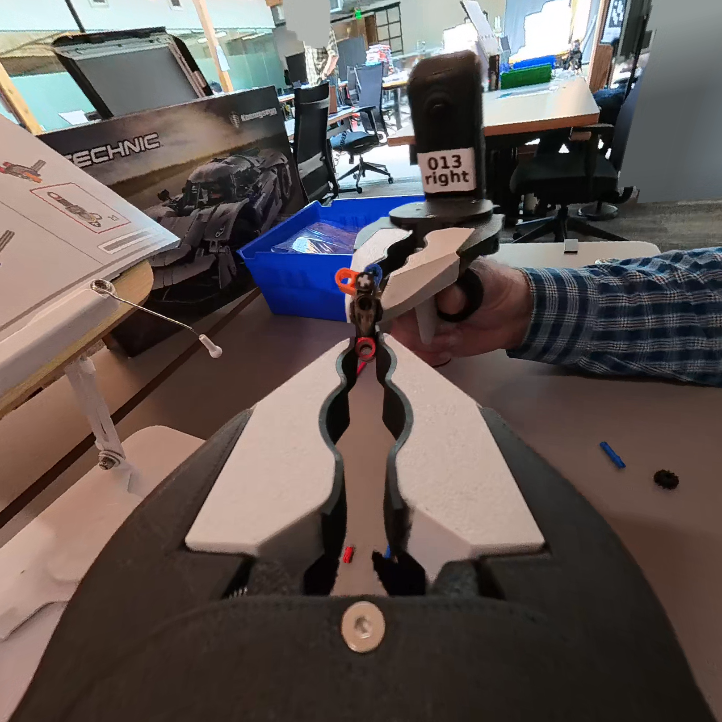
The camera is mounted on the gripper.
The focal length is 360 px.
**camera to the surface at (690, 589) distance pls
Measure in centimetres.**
20.0cm or so.

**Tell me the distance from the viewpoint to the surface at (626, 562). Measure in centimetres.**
Somewhere near 5.8cm.

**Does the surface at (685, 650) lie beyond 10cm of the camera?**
yep

